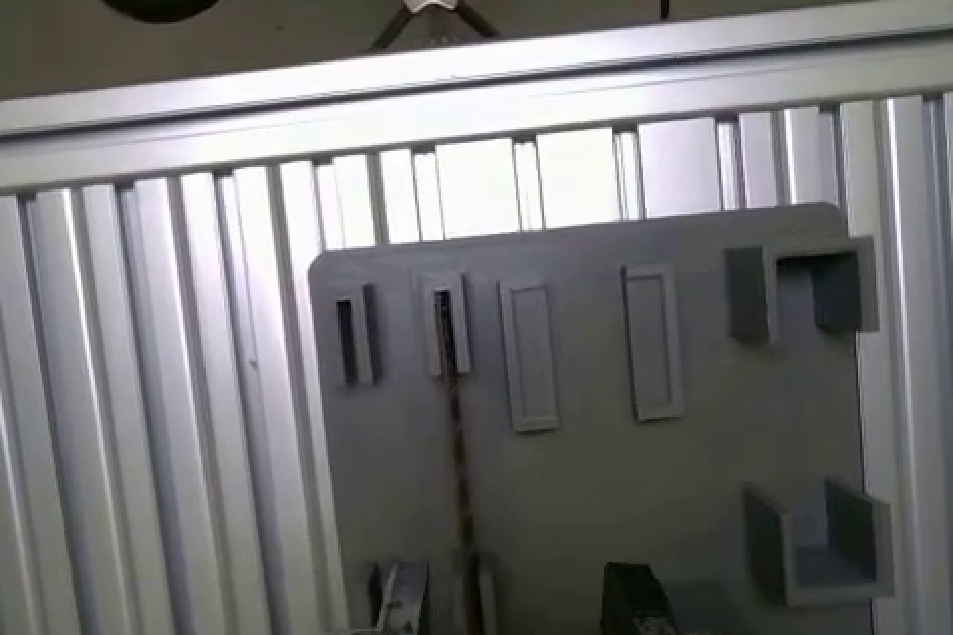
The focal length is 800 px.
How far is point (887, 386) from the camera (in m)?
0.312
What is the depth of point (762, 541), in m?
0.296
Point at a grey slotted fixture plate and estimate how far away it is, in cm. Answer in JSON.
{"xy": [659, 386], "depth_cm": 29.9}
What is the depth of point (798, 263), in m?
0.300
